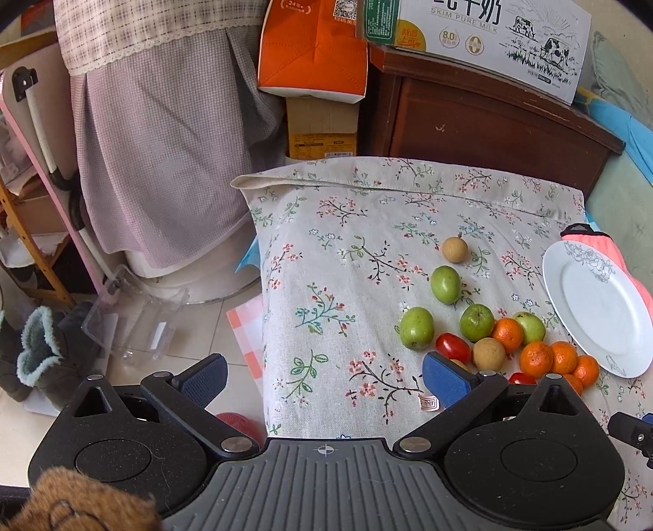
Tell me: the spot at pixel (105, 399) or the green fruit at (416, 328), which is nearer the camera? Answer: spot at pixel (105, 399)
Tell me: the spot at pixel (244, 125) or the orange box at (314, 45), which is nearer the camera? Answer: orange box at (314, 45)
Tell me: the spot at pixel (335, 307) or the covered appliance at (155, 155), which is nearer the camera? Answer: spot at pixel (335, 307)
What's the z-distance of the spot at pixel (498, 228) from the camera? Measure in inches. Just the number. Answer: 13.4
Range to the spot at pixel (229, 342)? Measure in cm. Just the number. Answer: 56.8
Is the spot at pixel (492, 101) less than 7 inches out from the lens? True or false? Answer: False
